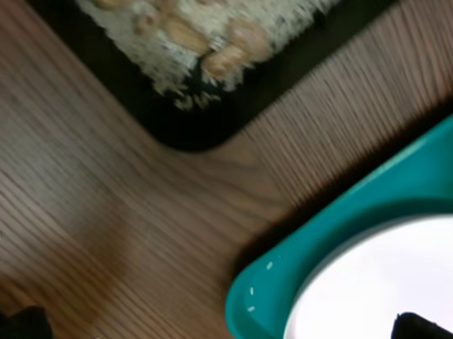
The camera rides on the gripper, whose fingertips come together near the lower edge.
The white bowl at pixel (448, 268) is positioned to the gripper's right.
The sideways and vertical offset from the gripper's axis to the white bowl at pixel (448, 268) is 159 millimeters to the right and 82 millimeters down.
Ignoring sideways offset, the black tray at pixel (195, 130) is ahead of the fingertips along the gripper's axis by 119 millimeters.
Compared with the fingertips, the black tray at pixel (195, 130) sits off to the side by 14 millimeters to the left.
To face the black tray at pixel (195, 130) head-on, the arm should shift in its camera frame up.
